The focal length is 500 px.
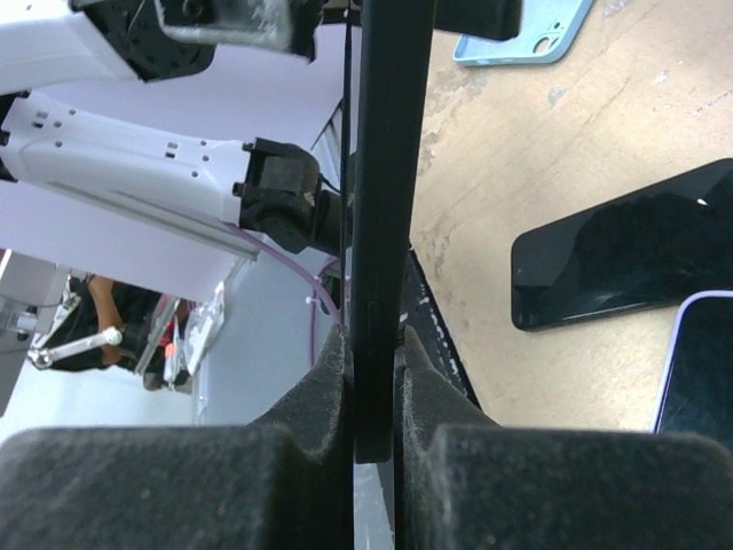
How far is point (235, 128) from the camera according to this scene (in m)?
0.742

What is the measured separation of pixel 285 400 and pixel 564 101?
35.5 cm

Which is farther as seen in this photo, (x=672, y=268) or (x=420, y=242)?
(x=420, y=242)

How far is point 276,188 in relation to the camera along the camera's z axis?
450mm

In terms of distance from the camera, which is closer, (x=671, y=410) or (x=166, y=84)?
(x=671, y=410)

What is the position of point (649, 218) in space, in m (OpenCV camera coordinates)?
(0.158, -0.031, 0.271)

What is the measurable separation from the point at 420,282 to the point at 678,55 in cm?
24.9

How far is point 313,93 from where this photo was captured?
0.728m

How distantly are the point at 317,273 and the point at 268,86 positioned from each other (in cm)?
28.7

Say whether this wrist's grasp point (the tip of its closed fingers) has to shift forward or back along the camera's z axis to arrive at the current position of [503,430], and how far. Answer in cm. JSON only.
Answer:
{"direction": "back", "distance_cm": 11.5}

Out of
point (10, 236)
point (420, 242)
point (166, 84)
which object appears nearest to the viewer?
point (420, 242)

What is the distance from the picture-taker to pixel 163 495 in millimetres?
32

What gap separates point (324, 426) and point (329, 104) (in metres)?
0.725

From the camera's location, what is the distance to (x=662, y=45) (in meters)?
0.307

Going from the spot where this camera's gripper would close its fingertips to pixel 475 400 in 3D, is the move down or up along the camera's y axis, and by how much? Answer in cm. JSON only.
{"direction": "down", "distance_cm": 7.1}

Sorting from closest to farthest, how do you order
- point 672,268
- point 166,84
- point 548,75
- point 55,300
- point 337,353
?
1. point 337,353
2. point 672,268
3. point 548,75
4. point 166,84
5. point 55,300

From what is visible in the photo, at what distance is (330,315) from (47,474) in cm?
53.2

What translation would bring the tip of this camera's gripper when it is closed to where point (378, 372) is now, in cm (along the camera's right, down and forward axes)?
(0.0, 0.3, -4.6)

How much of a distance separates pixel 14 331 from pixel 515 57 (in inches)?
47.26

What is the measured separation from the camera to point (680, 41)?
0.297 metres

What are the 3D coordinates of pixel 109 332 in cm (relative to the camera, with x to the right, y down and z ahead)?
(-81.9, 18.5, 159.8)

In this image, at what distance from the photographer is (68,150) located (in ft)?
1.354

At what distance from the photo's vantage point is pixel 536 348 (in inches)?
12.58

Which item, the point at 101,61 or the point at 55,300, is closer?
the point at 101,61

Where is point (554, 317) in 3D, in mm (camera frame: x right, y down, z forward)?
(116, 27, 303)

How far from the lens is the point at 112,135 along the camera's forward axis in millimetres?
429

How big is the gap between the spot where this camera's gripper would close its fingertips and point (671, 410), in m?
0.167
